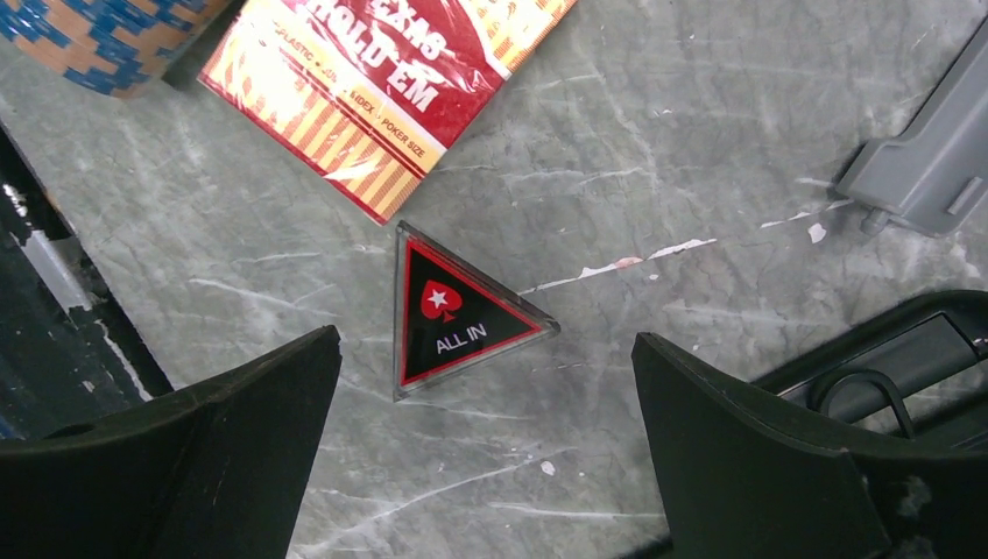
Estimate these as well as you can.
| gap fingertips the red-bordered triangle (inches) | 1.4 |
